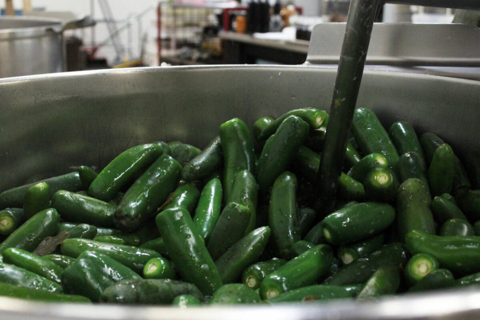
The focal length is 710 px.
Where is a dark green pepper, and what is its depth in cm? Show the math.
Location: (188, 250)
Endpoints: (165, 211), (212, 293)
Apparent span = √((212 − 165)² + (293 − 211)²) = 95 px
Physical span ≈ 8.5 cm
Depth = focal length × physical span ÷ apparent span = 710 × 8.5 ÷ 95 = 63.5 cm
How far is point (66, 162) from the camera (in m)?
0.77
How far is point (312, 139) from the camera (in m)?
0.74
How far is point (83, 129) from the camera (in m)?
0.78
